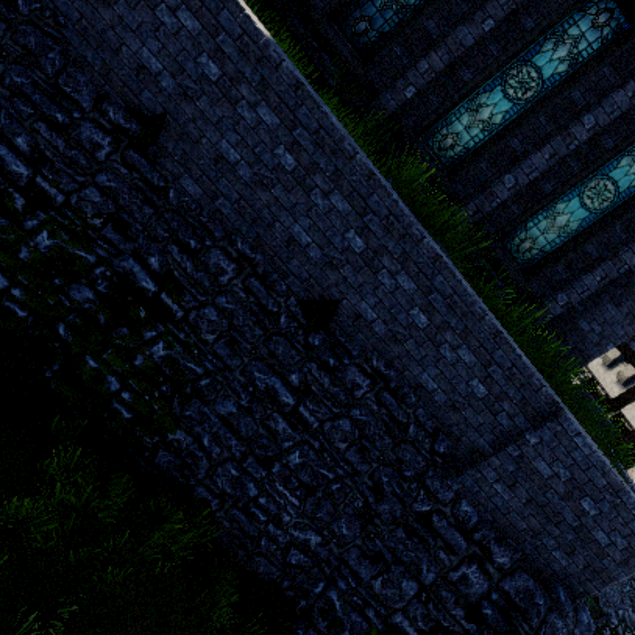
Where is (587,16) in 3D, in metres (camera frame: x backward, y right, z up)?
(-9.17, 5.46, 6.09)

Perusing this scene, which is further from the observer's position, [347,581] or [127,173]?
[347,581]

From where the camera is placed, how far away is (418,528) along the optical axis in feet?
27.7

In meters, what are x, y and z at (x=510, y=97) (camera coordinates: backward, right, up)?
(-9.98, 4.15, 4.71)

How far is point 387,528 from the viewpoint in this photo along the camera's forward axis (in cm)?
855

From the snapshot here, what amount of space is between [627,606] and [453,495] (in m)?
27.6

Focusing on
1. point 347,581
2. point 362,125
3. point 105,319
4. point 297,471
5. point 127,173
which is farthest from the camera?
point 362,125

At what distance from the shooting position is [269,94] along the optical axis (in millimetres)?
6432

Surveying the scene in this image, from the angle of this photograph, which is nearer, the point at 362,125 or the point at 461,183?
the point at 362,125

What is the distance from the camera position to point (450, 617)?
8.91 meters

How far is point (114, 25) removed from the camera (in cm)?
639

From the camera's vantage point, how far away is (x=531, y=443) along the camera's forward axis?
7.83 m

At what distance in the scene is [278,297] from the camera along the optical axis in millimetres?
7513

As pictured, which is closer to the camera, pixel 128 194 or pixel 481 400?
pixel 128 194

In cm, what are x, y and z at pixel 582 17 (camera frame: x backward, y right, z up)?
(-918, 537, 607)

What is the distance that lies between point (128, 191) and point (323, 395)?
163 inches

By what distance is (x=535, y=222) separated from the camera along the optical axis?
10931mm

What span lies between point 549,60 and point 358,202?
6.30 metres

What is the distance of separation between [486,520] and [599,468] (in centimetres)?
204

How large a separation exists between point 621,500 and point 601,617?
26.8 m

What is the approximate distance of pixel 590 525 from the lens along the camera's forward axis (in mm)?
8273

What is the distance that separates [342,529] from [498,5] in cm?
1003

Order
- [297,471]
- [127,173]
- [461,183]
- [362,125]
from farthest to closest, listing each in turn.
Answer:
[461,183]
[362,125]
[297,471]
[127,173]
